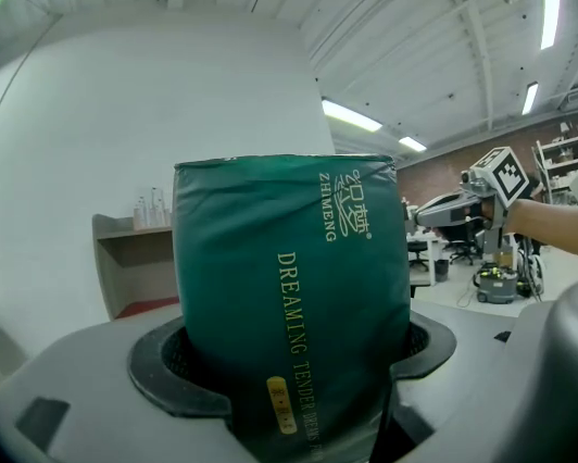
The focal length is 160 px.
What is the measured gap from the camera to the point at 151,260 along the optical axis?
1.483 feet

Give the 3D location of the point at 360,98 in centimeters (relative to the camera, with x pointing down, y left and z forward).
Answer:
(-195.4, -104.8, 185.4)

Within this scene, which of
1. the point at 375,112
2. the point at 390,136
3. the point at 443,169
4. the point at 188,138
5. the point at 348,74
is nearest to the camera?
the point at 188,138

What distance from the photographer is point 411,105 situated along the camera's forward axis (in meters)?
1.944

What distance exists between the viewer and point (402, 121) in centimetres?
244.4

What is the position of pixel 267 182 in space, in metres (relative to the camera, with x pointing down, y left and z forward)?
(-0.024, 0.010, 0.076)

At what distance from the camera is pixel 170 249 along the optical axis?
0.483 m

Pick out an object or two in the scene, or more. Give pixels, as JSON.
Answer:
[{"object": "pack", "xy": [292, 265]}]

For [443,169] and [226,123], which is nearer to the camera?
[226,123]

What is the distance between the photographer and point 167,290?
47.2 cm

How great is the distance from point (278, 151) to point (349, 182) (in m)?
0.706

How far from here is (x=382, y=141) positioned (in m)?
3.177

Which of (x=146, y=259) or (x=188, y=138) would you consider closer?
(x=146, y=259)

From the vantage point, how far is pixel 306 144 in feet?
2.515

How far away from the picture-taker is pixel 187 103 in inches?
20.02

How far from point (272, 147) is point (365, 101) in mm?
2386

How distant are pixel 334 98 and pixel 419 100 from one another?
5.165 ft

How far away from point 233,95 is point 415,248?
339.6 centimetres
